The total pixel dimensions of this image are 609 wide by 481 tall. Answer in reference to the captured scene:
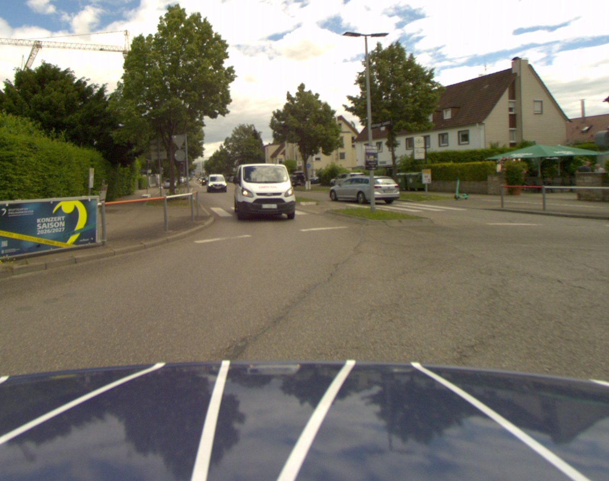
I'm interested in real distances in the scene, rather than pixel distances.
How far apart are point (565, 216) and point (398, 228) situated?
7.07 meters

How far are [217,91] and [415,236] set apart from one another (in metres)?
13.8

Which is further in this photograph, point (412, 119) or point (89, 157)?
point (412, 119)

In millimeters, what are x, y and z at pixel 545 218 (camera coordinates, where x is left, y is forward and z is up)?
(-8146, 15085, 935)

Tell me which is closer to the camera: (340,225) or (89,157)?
(340,225)

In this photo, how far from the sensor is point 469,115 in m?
40.2

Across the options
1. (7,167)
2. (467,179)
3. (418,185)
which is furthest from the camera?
(418,185)

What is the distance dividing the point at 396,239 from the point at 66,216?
7.38 m

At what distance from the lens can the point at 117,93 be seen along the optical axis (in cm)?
1753

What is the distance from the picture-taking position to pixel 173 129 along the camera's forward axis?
63.0ft

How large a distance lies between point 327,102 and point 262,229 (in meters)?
30.2

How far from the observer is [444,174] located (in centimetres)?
2829

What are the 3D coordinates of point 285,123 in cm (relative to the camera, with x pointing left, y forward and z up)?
(223, 3887, 1253)

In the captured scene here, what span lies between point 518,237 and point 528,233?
0.89 m

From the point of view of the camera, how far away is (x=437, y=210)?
17703 millimetres

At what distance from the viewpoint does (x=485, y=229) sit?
1210 cm

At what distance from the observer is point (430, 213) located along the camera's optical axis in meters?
16.8

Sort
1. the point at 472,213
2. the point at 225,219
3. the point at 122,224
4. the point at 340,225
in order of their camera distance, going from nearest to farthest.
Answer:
the point at 122,224
the point at 340,225
the point at 225,219
the point at 472,213

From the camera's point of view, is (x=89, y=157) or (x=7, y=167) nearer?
(x=7, y=167)

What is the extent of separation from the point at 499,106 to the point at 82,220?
41100 millimetres

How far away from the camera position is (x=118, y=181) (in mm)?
19935

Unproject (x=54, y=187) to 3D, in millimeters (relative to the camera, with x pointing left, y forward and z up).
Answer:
(7972, 10340, 1575)

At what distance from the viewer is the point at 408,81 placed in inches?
967
